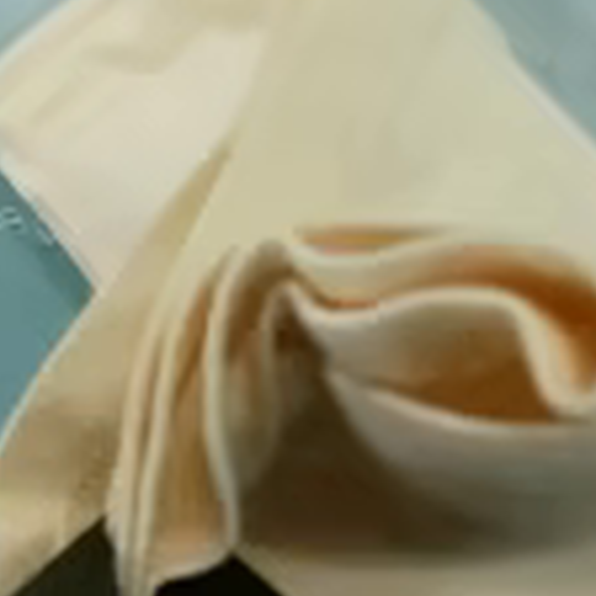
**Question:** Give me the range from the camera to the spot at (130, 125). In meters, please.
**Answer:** about 0.478 m

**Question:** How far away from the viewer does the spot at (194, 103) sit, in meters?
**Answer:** about 0.463 m

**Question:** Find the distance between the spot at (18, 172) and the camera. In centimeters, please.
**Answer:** about 50.8 cm

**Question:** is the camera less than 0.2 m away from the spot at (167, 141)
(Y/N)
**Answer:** N

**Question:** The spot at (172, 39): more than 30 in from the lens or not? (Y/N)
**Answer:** N

